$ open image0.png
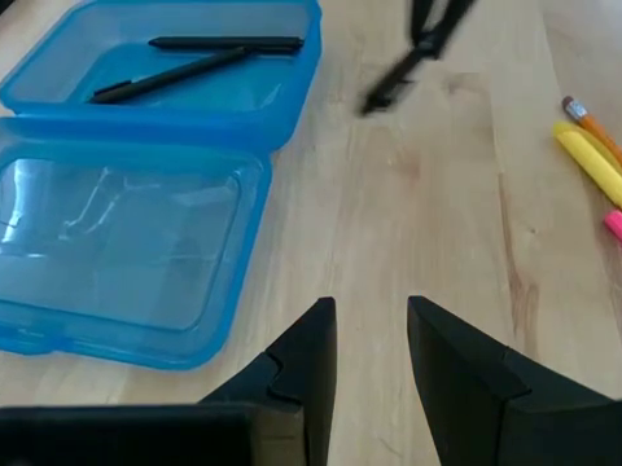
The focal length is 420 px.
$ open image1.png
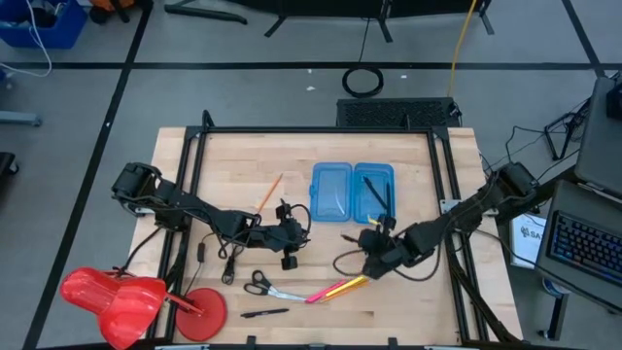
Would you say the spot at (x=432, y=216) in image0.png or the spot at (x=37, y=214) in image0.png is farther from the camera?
spot at (x=37, y=214) in image0.png
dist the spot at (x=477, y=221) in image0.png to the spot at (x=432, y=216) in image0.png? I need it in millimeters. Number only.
24
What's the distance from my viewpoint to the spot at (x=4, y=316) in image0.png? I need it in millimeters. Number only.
235
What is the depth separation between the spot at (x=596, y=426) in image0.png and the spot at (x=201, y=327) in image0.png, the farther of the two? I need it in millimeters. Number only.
174
